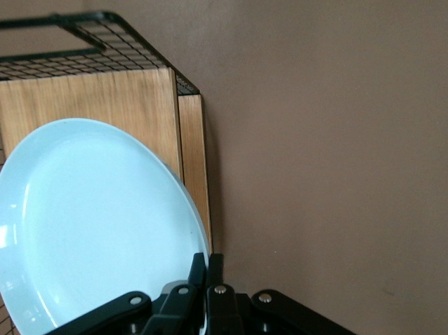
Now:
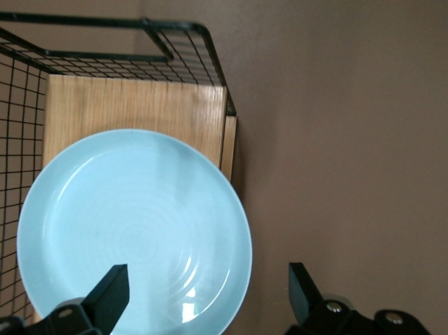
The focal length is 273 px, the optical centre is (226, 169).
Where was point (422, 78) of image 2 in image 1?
[379, 25]
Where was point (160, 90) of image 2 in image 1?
[107, 82]
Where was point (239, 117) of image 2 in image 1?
[204, 94]
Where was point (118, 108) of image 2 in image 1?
[70, 106]
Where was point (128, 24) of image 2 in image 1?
[40, 22]
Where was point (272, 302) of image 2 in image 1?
[264, 266]
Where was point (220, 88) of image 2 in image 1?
[166, 70]
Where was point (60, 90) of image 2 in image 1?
[8, 97]
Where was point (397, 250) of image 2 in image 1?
[375, 199]
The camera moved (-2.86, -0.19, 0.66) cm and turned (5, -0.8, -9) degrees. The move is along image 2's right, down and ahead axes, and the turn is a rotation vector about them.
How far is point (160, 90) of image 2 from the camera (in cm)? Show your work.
Same point in image 1: (107, 82)
Lens distortion: small
With the camera's turn undone = (107, 82) rotated by (-5, 0.8, 9) degrees = (127, 91)
Shift in x = 127 - 160 = -33 px
Pixels from centre = 127 - 226 = -99 px
Depth = (focal length * move right - pixels from centre * move ahead) / shift = (273 * (-2.86) - (-99) * 0.66) / (-33) = (-780.78 - (-65.34)) / (-33) = -715.44 / (-33) = 21.7 cm
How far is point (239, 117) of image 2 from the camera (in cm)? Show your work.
Same point in image 1: (204, 94)
Lens distortion: small
With the camera's turn undone = (204, 94) rotated by (-5, 0.8, 9) degrees = (218, 117)
Shift in x = 218 - 239 = -21 px
Pixels from centre = 218 - 226 = -8 px
Depth = (focal length * move right - pixels from centre * move ahead) / shift = (273 * (-2.86) - (-8) * 0.66) / (-21) = (-780.78 - (-5.28)) / (-21) = -775.5 / (-21) = 36.9 cm
